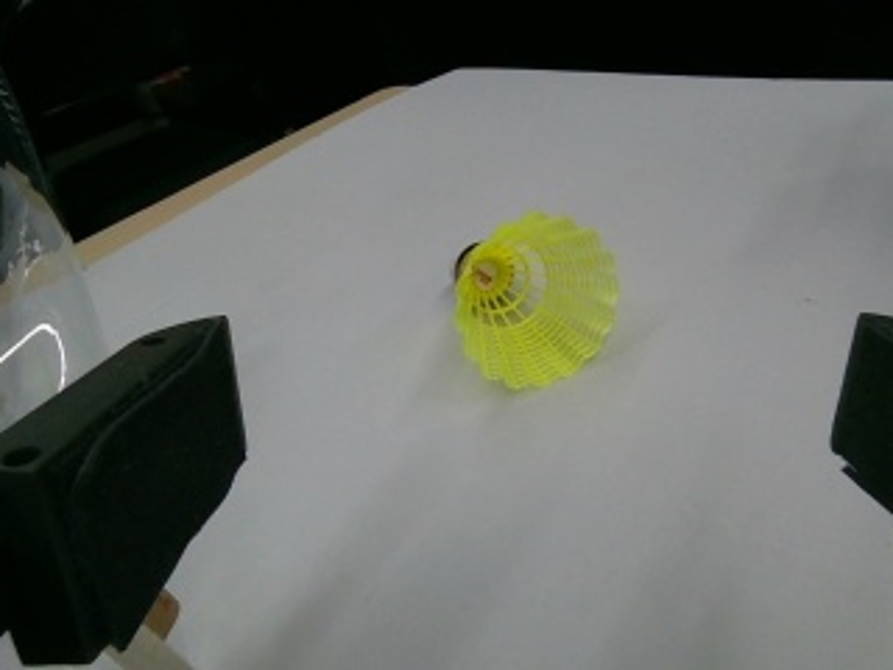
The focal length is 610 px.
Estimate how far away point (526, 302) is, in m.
0.26
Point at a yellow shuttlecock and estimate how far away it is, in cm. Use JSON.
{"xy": [534, 274], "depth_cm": 25.3}
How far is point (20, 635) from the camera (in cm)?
6.0
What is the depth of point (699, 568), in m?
0.16
